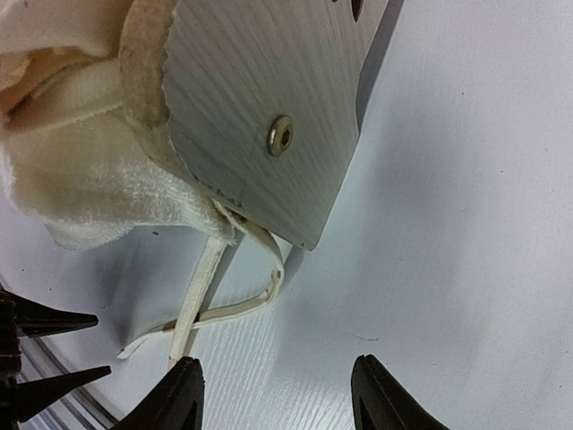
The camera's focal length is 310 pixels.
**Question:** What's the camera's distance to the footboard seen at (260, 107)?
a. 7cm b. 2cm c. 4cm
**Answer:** a.

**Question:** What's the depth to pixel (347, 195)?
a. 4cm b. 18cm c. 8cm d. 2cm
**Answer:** b.

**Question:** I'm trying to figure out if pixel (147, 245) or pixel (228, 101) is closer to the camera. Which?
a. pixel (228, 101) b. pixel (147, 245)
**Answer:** a.

